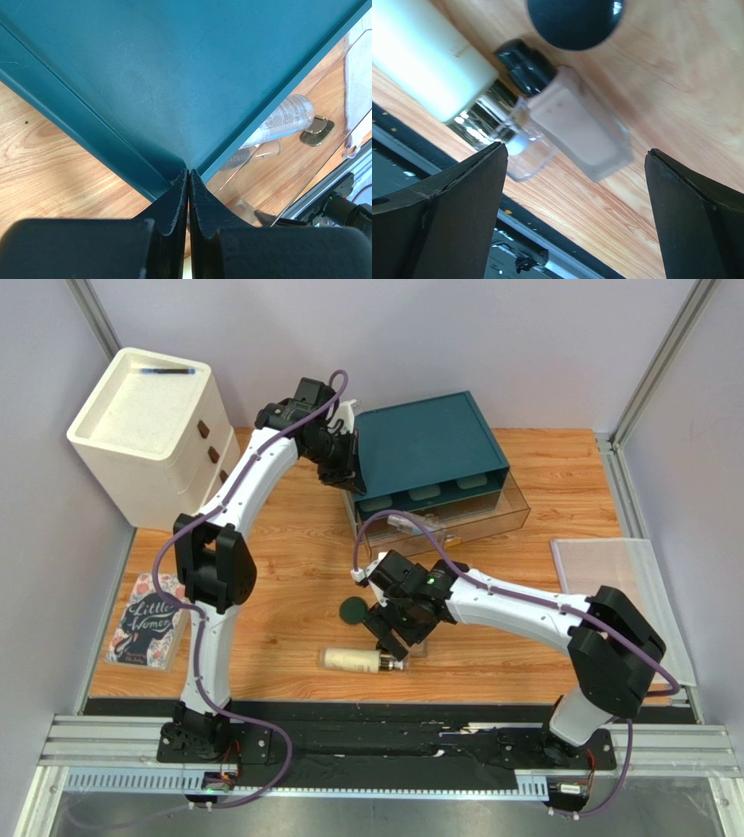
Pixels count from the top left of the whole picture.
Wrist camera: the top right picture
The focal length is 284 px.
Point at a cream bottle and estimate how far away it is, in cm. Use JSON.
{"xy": [392, 36], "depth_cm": 13.1}
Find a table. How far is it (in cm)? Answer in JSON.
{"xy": [694, 48], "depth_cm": 16.8}
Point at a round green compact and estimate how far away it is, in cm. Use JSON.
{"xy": [574, 4], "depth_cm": 12.6}
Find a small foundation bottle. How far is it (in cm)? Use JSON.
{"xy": [583, 128], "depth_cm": 16.5}
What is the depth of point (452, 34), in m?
0.143
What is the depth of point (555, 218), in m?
0.248
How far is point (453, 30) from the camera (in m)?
0.146
